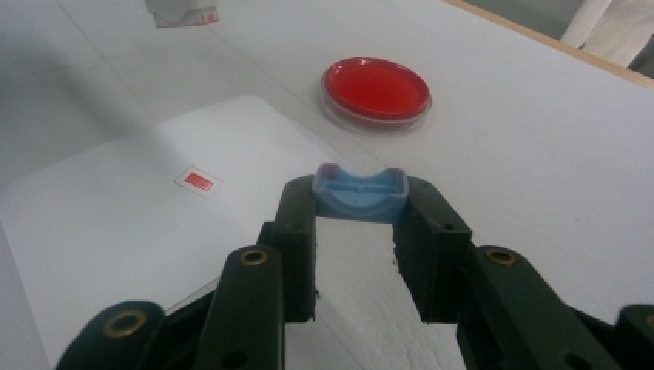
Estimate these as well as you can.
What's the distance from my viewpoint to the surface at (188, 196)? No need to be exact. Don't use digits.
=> Seventeen centimetres
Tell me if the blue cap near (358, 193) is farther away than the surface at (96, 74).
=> No
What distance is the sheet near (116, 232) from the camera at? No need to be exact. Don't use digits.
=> Fifteen centimetres
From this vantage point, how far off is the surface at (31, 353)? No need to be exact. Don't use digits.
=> Twelve centimetres
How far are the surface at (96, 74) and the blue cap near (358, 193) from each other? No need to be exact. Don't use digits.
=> Twenty-four centimetres
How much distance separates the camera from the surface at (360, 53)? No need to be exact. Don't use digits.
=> Thirty centimetres
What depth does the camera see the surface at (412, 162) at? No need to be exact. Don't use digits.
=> Twenty-one centimetres
